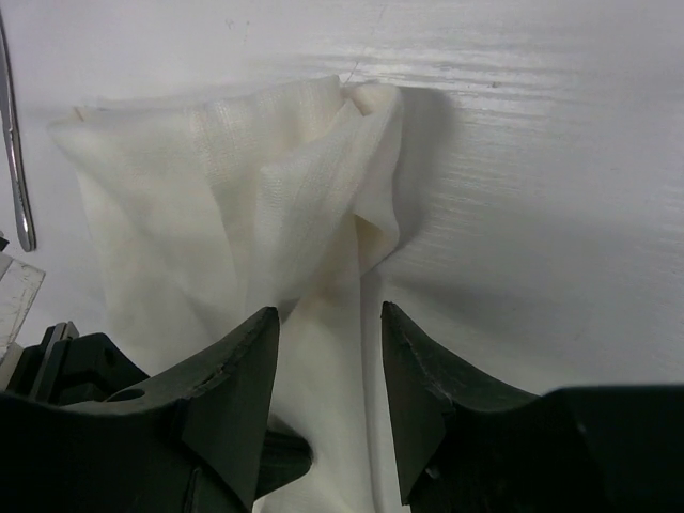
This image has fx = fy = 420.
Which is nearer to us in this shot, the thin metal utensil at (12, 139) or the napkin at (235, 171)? napkin
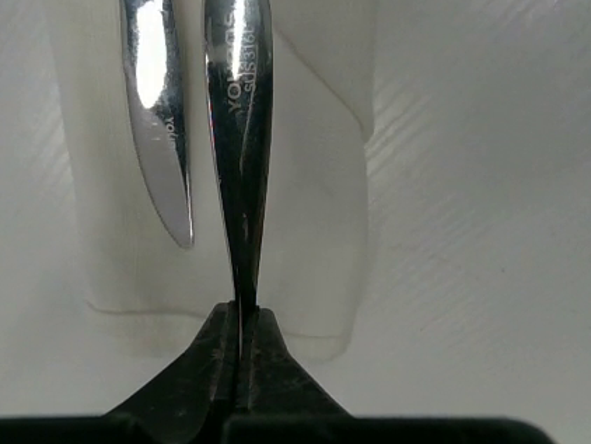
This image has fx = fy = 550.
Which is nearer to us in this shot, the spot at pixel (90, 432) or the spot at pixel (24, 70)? spot at pixel (90, 432)
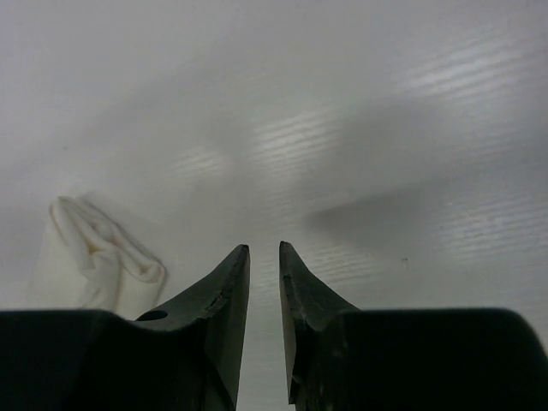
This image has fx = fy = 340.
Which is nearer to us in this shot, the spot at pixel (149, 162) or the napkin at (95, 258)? spot at pixel (149, 162)
